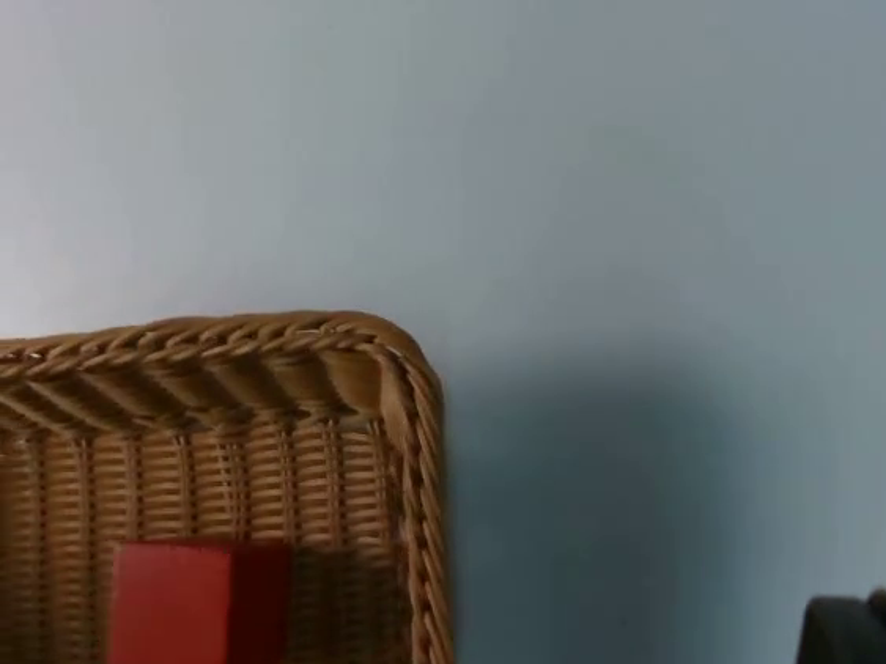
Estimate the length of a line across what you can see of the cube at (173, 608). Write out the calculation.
Physical span ≈ 7.3 cm
Opposite edges: (111, 605), (287, 615)
Apparent span = √((287 - 111)² + (615 - 605)²) = 176 px
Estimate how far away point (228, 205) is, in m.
0.482
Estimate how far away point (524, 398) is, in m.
0.441
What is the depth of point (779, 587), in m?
0.409
